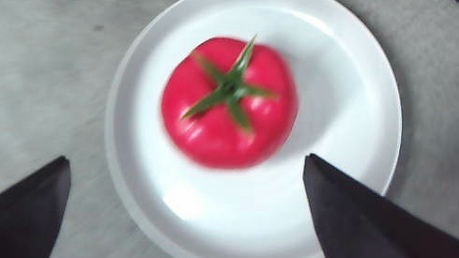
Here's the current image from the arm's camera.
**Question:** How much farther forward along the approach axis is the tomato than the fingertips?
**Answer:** about 10.7 centimeters

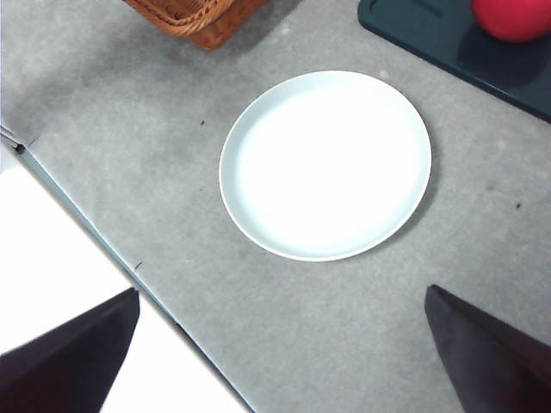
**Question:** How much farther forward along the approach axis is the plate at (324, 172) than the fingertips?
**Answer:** about 23.4 centimeters

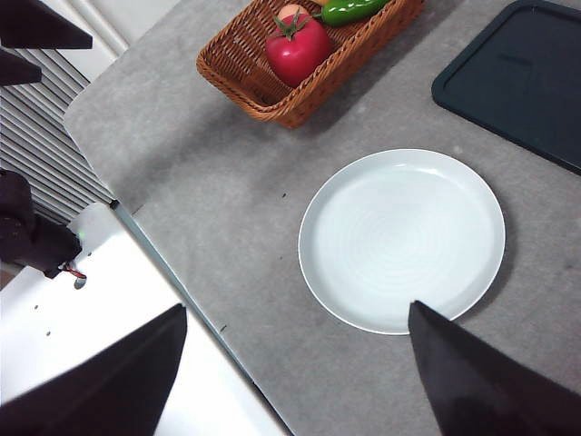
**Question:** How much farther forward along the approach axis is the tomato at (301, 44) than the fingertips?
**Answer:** about 39.1 centimeters

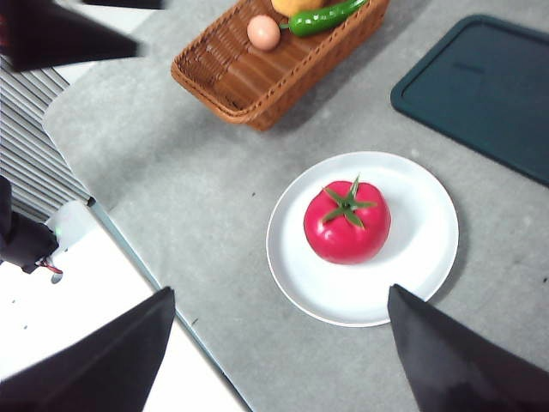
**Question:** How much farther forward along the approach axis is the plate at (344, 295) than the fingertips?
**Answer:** about 20.9 centimeters

